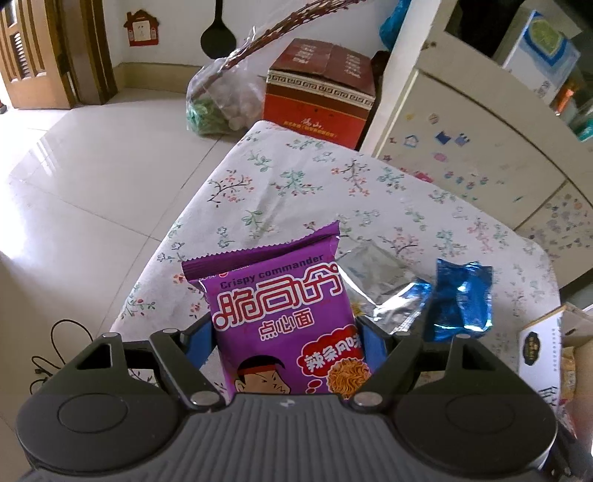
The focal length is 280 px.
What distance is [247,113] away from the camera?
0.684 m

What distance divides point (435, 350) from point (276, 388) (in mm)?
75

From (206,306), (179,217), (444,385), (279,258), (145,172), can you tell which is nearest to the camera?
(444,385)

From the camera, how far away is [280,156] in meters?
0.324

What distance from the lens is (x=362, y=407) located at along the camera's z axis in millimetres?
59

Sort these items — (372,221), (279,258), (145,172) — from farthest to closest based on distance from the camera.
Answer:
(145,172) > (372,221) > (279,258)

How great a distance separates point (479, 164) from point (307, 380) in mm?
344

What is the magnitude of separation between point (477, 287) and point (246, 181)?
10.32 inches

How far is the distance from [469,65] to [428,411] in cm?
32.1

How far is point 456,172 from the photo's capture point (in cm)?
31.2

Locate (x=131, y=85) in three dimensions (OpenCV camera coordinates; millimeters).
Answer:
(-640, -688, 834)

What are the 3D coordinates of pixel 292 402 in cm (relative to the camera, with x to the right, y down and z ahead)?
(0.1, 3.6, 6.1)

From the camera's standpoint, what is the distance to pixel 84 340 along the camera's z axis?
1.379 ft

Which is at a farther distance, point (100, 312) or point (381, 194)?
point (100, 312)

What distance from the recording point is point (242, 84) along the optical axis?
2.090 feet

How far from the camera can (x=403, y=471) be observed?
0.037 metres

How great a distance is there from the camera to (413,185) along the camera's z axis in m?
0.327

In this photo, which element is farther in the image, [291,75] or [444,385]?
[291,75]

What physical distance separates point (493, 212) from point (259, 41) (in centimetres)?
63.2

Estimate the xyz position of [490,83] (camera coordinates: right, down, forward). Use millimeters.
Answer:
(224, -188, 197)

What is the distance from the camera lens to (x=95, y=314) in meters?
0.453

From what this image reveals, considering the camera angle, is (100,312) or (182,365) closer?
(182,365)

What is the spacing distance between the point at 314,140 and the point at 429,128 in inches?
6.04
